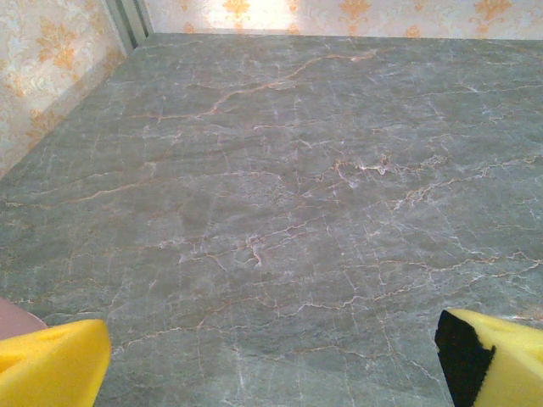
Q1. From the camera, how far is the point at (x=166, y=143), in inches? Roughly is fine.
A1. about 11 inches

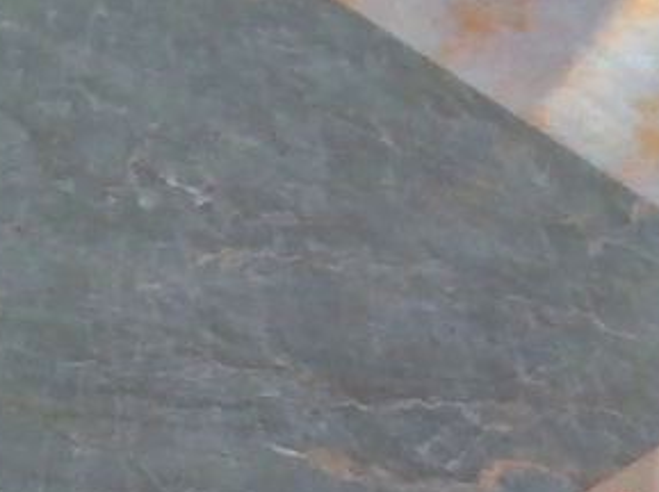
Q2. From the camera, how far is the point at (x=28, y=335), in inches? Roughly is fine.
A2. about 11 inches

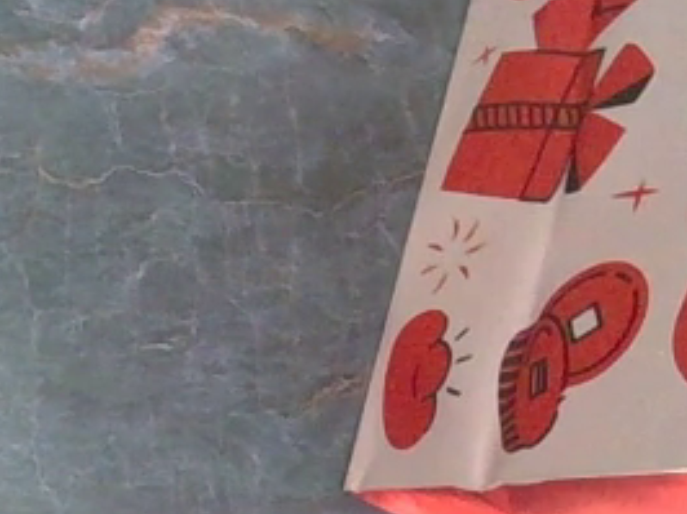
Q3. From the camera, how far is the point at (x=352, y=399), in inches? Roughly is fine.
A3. about 11 inches

